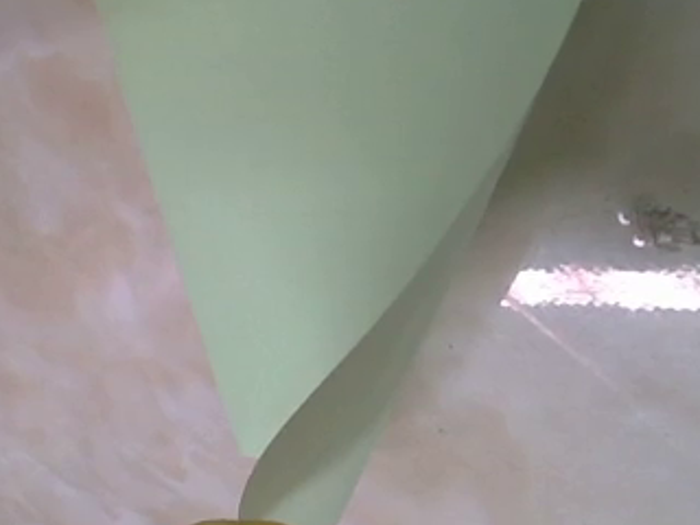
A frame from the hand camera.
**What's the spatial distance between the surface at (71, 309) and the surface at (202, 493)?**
5.0 cm

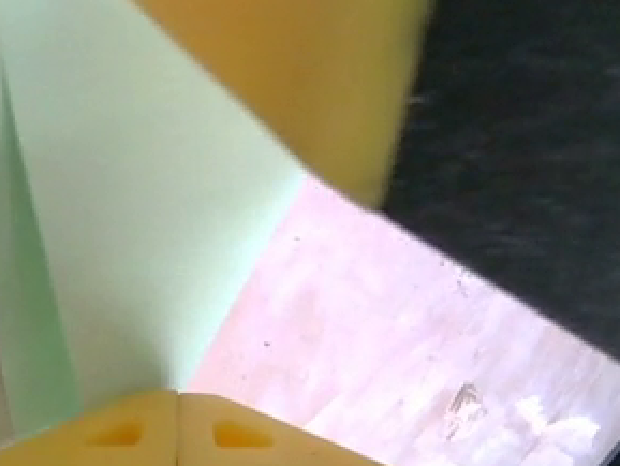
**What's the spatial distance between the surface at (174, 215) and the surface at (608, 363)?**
22.3 cm

